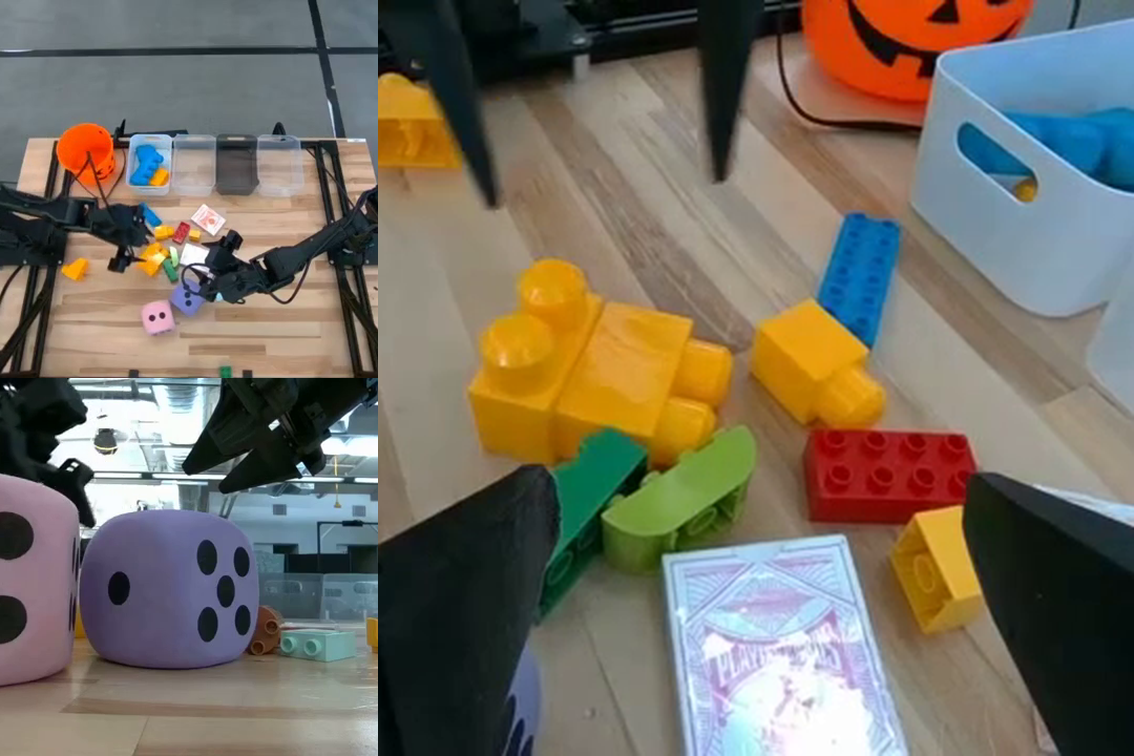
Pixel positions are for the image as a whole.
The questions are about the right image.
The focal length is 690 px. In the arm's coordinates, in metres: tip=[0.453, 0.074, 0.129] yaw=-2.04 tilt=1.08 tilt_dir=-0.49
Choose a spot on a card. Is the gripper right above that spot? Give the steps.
Card: at (784, 629)
Where the gripper would land: (713, 721)
Error right in the picture: about 0.023 m
Error up in the picture: about 0.028 m
Picture right, in the arm's axes = (cos(yaw), sin(yaw)) = (cos(-2.04), sin(-2.04)) = (-0.452, -0.892)
Picture up, in the arm's axes = (-sin(yaw), cos(yaw)) = (0.892, -0.452)
Move = error right * picture right + error up * picture up = 0.023 * (-0.452, -0.892) + 0.028 * (0.892, -0.452) = (0.015, -0.033) m
Target = tip + move = (0.453, 0.074) + (0.015, -0.033) = (0.468, 0.041) m
Length of the move = sqrt(0.015^2 + (-0.033)^2) = 0.036 m
Lined up (within 0.02 m)? 0.036 >= 0.02, so no
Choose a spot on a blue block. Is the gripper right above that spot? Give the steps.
Blue block: at (860, 273)
Where the gripper would land: (713, 721)
Error right in the picture: about 0.076 m
Error up in the picture: about 0.212 m
Picture right, in the arm's axes = (cos(yaw), sin(yaw)) = (cos(-2.04), sin(-2.04)) = (-0.452, -0.892)
Picture up, in the arm's axes = (-sin(yaw), cos(yaw)) = (0.892, -0.452)
Move = error right * picture right + error up * picture up = 0.076 * (-0.452, -0.892) + 0.212 * (0.892, -0.452) = (0.155, -0.164) m
Target = tip + move = (0.453, 0.074) + (0.155, -0.164) = (0.608, -0.090) m
Length of the move = sqrt(0.155^2 + (-0.164)^2) = 0.226 m
Lined up (within 0.02 m)? 0.226 >= 0.02, so no
